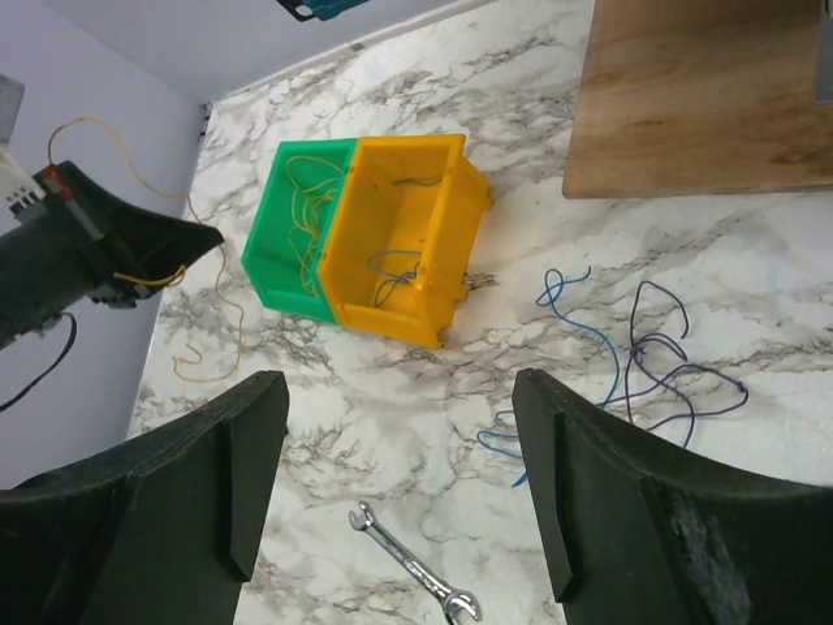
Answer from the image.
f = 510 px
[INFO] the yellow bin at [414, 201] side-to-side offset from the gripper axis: Right by 0.3cm.
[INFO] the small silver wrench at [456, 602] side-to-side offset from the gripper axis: Right by 3.5cm.
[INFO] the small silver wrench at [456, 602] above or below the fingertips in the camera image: Below.
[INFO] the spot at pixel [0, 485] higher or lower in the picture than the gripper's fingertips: Lower.
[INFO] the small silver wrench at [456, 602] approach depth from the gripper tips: 0.6cm.
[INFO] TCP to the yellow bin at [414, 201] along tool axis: 35.7cm.
